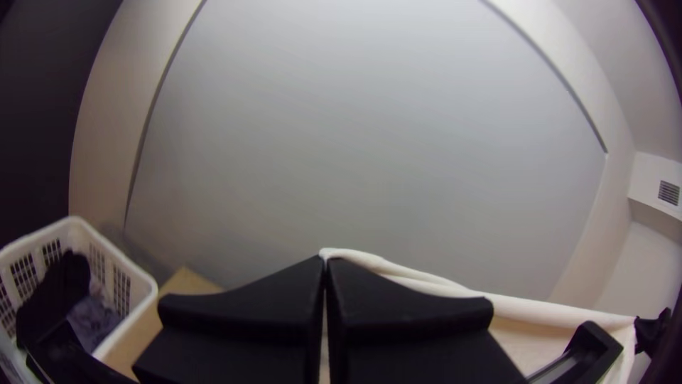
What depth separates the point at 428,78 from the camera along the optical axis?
0.597 m

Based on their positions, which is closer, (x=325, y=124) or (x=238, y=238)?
(x=325, y=124)

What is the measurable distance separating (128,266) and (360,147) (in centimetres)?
72.3

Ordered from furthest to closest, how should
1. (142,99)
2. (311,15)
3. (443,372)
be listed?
(142,99) > (311,15) > (443,372)

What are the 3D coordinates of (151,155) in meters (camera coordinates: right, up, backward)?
(-0.601, 0.144, -0.694)

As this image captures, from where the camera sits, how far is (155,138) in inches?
26.77

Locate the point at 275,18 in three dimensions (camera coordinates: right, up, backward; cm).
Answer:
(-14.2, 53.1, -57.8)

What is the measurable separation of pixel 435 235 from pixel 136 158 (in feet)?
3.469

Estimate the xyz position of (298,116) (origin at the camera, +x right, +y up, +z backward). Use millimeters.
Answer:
(-69, 218, -646)

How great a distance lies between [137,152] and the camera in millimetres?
684

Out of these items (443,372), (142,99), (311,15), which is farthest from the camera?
(142,99)

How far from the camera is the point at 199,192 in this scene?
2.328 feet

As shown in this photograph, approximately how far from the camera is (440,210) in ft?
2.228

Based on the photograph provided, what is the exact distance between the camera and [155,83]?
0.638 metres

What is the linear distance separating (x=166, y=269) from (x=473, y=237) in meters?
1.114

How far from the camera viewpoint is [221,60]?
617mm

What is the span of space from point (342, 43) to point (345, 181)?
399mm

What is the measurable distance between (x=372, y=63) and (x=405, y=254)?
57.0 cm

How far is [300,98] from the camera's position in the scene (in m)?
0.634

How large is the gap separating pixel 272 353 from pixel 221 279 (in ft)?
2.783

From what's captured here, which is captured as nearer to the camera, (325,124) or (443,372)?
(443,372)

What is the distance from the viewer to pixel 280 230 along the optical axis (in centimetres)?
71.9
